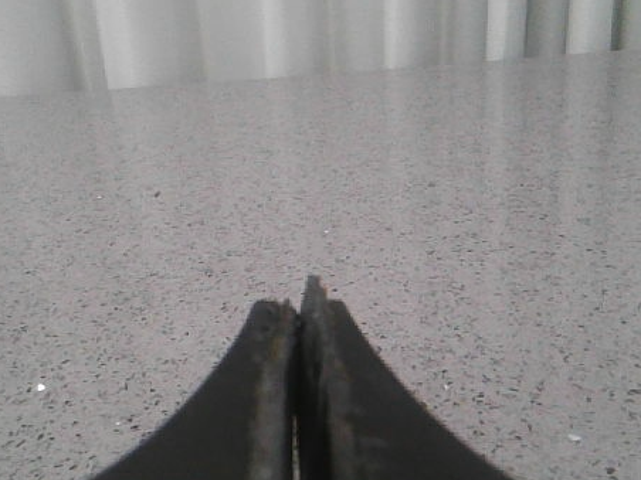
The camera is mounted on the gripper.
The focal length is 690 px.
distance camera to pixel (454,159) (mm): 469
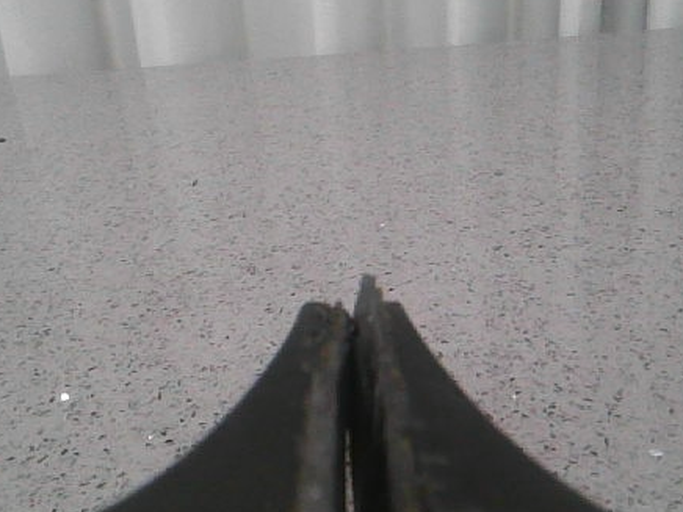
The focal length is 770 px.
distance camera to pixel (495,356) (mm): 276
